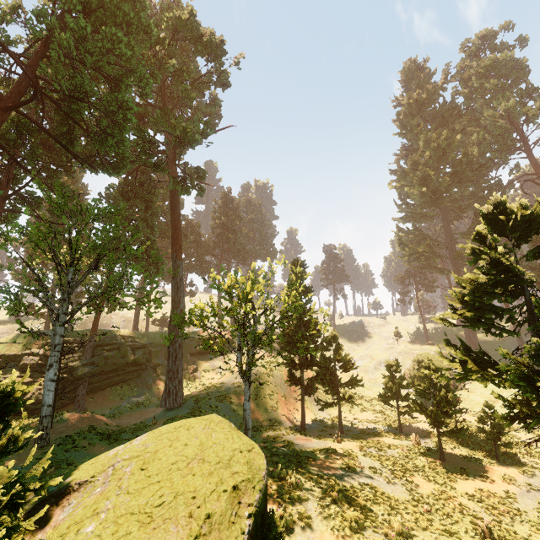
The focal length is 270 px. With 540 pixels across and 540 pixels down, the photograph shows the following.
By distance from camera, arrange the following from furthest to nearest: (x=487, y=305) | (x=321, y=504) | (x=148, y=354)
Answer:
(x=148, y=354) → (x=487, y=305) → (x=321, y=504)

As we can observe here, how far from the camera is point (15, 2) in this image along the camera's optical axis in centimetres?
1884

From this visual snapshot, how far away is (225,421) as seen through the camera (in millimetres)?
7219

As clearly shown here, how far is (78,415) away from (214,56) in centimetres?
3415

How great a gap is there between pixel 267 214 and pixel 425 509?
211 feet

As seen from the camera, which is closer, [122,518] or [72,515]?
[122,518]

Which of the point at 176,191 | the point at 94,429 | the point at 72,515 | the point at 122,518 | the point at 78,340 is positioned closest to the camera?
the point at 122,518

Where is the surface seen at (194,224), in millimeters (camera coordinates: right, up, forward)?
(-15601, 9326, 55781)

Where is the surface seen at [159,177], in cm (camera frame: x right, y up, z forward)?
(-1972, 1654, 4834)

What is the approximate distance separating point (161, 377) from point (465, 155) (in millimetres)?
60635

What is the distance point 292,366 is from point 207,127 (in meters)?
22.0

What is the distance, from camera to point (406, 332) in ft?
215

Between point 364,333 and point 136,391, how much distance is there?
5541 cm

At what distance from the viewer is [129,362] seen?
3145 cm

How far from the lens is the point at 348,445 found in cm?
1866

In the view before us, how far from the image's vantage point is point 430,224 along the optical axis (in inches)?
2820

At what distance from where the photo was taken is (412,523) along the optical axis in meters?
10.7

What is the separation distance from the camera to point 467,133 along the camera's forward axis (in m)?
53.5

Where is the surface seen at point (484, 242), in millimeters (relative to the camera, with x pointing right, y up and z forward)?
(9562, 1221, 12023)

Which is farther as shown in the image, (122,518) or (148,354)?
(148,354)

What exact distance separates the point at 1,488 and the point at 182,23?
32366 mm

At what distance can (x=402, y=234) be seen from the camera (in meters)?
55.1
